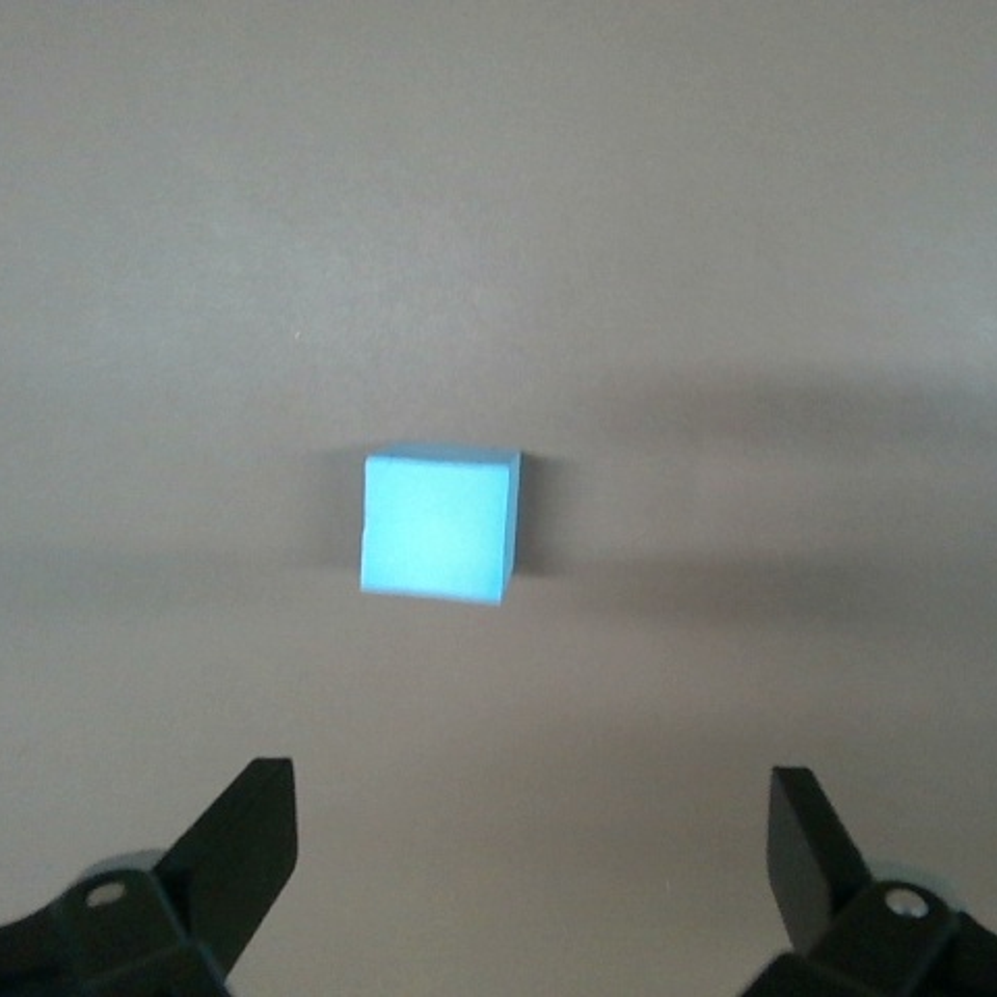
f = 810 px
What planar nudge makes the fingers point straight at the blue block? left: 49 millimetres, up: 49 millimetres
